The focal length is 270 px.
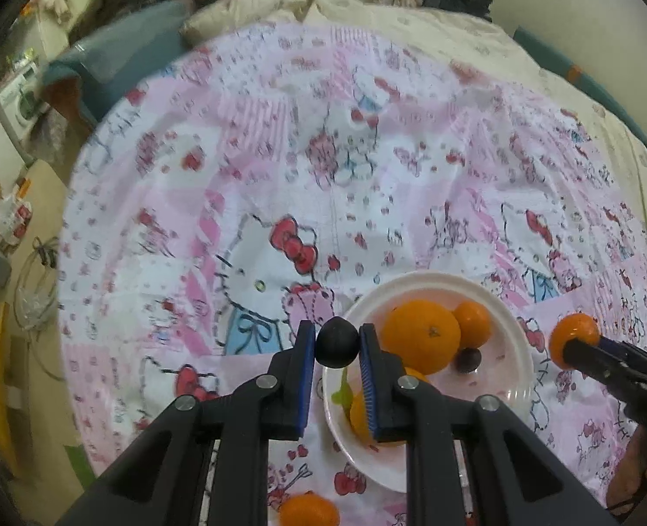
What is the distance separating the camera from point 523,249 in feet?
0.88

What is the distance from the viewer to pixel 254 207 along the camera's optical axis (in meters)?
0.27

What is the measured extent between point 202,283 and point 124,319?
82 millimetres

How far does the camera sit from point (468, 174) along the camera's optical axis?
310 millimetres

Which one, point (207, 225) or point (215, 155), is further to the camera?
point (215, 155)

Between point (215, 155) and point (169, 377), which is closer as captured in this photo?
point (169, 377)

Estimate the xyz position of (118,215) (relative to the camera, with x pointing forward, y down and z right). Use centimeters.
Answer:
(22.4, -5.1, -22.1)

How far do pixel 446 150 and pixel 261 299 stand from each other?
29.0cm

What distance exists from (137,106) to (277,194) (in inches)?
8.25

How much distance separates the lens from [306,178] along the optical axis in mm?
293

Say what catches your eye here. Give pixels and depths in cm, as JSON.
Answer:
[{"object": "pink cartoon-print cloth", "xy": [290, 180], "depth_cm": 29.0}, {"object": "dark plum-like fruit", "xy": [469, 361], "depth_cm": 20.9}, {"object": "small dark round fruit", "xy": [337, 342], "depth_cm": 11.2}, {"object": "smaller orange", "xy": [472, 322], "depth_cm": 19.9}, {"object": "white bowl", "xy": [524, 367], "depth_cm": 18.9}]

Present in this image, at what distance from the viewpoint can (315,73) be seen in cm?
34.1

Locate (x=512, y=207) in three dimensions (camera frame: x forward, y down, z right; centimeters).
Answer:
(29.1, -7.5, 25.3)

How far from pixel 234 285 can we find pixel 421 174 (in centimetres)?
23.9

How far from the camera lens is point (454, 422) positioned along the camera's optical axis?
6.2 centimetres

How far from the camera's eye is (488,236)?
10.78 inches

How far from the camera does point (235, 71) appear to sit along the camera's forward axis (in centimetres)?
31.7

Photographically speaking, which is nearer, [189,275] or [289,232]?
[189,275]
